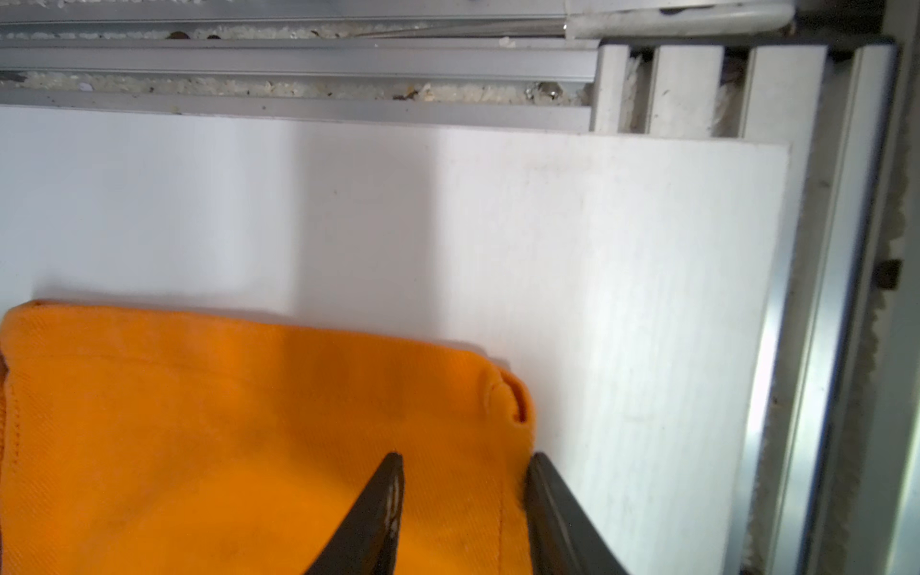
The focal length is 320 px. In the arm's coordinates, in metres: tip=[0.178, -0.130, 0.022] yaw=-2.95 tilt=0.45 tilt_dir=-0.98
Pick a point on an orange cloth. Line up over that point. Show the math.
Orange cloth: pixel (199, 438)
Going straight down, the gripper lands at: (472, 434)
Error right in the image ≈ -0.104 m
Error up in the image ≈ -0.006 m
Image right, in the arm's axes = (cos(yaw), sin(yaw)) = (cos(-2.95), sin(-2.95)) = (-0.982, -0.190)
Image up, in the arm's axes = (-sin(yaw), cos(yaw)) = (0.190, -0.982)
Move = error right · image right + error up · image up = -0.104 · (-0.982, -0.190) + (-0.006) · (0.190, -0.982) = (0.101, 0.026) m
Target = tip + move = (0.178, -0.130) + (0.101, 0.026) = (0.279, -0.104) m
Distance to move = √(0.101² + 0.026²) = 0.104 m
Already lined up (within 0.02 m)? 0.104 ≥ 0.02, so no
